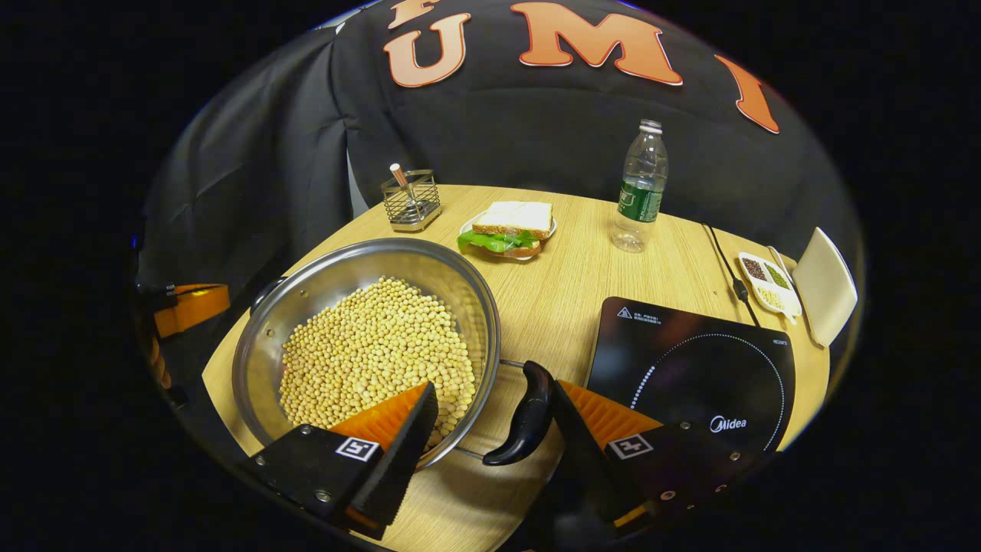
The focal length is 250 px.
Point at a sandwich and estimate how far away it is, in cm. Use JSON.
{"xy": [512, 227], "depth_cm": 34.6}
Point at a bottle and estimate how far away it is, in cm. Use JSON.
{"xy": [645, 165], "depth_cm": 23.6}
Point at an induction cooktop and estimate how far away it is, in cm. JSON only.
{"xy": [696, 369], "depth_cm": 14.2}
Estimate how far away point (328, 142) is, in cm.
53.1
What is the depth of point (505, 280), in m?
0.322
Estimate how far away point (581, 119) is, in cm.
40.1
